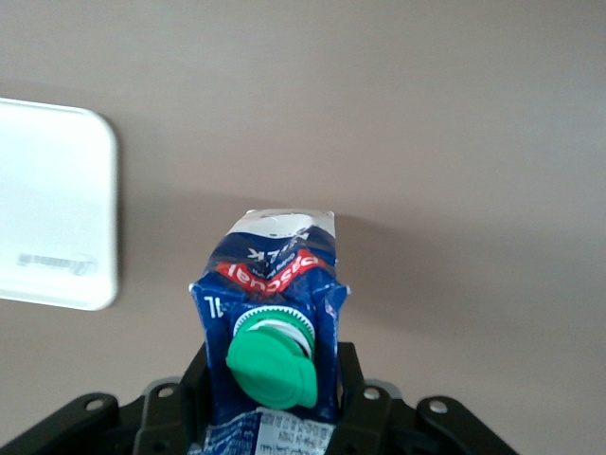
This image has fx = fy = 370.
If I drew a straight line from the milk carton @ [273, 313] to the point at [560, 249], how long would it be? 371 millimeters
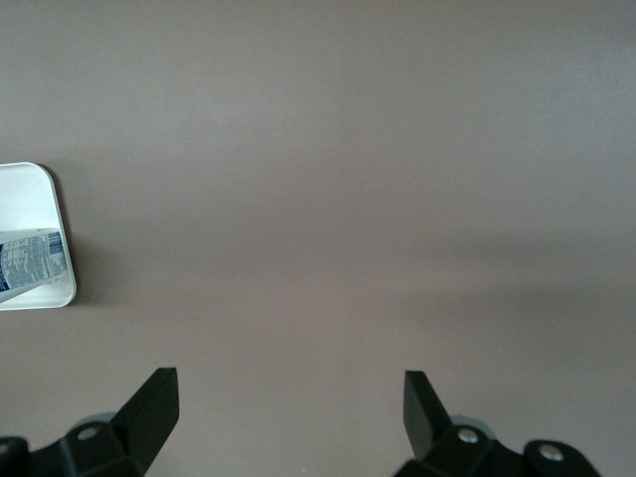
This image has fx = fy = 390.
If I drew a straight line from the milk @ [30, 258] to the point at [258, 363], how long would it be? 349 millimeters
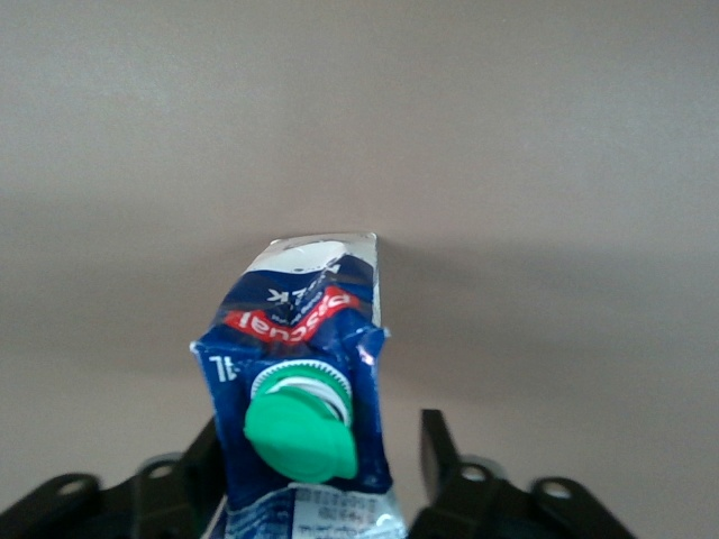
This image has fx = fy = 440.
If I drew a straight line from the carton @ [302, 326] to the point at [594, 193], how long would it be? 253 millimeters
